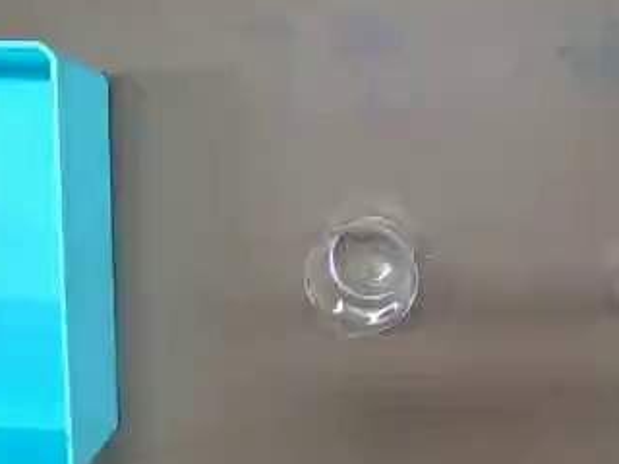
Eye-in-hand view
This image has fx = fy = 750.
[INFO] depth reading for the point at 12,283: 0.664 m.
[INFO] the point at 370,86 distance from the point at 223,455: 0.336 m.
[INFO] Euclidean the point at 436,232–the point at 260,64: 0.192 m.
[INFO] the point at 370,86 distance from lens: 0.595 m.
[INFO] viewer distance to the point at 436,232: 0.599 m.
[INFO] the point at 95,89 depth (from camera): 0.602 m.
